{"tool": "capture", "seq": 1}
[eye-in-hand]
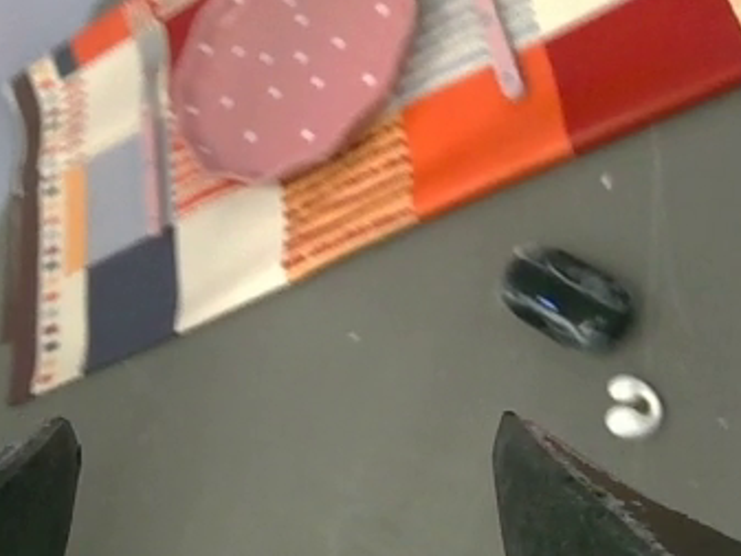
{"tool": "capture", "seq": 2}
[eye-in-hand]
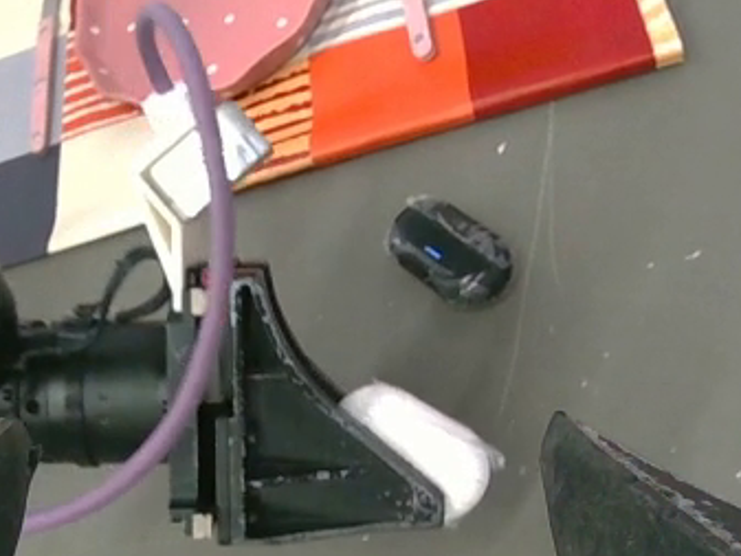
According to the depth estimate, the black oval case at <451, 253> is 0.412m from the camera.
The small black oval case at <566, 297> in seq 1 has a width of 0.040m.
